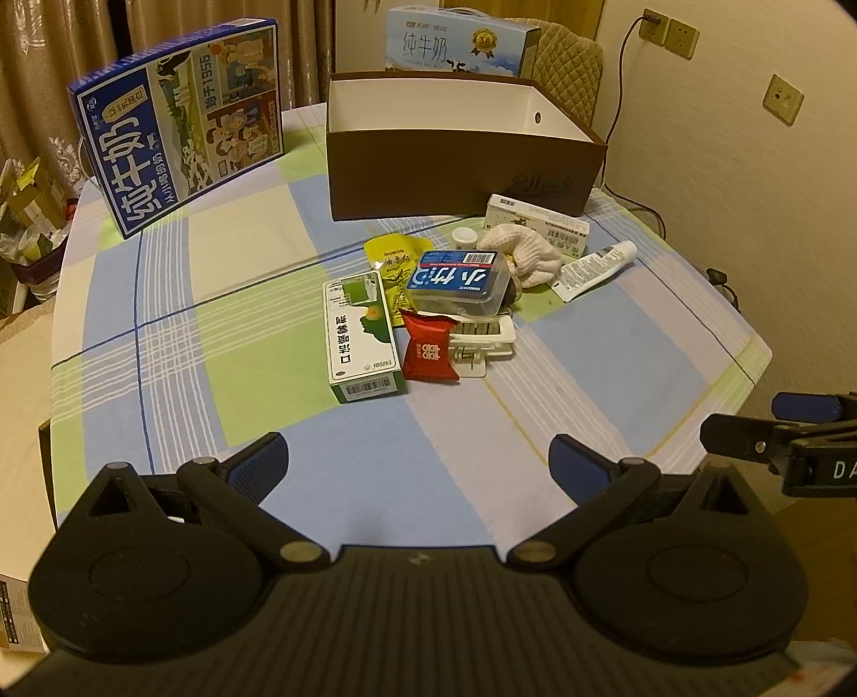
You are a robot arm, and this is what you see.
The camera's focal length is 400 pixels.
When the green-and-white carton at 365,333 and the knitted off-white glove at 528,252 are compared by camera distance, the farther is the knitted off-white glove.
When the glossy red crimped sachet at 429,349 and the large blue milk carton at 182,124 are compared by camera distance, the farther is the large blue milk carton.
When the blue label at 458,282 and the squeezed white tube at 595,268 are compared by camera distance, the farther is the squeezed white tube.
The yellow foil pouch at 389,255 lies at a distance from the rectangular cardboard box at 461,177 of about 5.5in.
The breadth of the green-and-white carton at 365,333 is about 2.2in.
